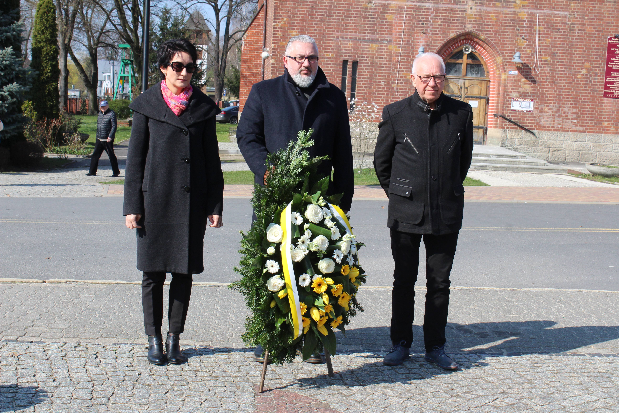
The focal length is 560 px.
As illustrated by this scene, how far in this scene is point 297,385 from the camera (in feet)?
11.7

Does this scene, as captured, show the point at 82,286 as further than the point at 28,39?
No

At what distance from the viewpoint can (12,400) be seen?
311cm

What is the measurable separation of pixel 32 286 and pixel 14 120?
1210cm

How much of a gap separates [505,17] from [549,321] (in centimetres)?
1929

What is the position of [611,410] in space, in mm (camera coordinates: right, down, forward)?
(1797, 1211, 3332)

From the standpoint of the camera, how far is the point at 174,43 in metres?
3.72

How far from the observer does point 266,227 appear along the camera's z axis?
344cm

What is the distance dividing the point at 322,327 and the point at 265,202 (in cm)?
85

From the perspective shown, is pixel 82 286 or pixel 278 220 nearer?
pixel 278 220

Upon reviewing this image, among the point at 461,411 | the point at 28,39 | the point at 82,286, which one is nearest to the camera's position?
the point at 461,411

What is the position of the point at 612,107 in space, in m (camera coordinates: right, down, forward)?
(11.81, -3.84, 21.89)

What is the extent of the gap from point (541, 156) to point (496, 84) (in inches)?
133

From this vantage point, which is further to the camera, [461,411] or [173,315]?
[173,315]

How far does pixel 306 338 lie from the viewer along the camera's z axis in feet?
11.3

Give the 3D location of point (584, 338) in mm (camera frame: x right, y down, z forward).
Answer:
(2251, 1078, 4594)

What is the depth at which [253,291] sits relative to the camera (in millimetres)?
3449

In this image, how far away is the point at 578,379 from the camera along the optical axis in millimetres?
3760

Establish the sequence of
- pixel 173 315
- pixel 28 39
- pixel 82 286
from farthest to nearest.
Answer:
pixel 28 39
pixel 82 286
pixel 173 315

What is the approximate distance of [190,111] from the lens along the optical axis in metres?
3.77

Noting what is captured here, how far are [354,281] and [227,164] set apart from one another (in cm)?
1518

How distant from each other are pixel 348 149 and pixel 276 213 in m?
0.91

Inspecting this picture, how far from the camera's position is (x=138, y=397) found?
10.7ft
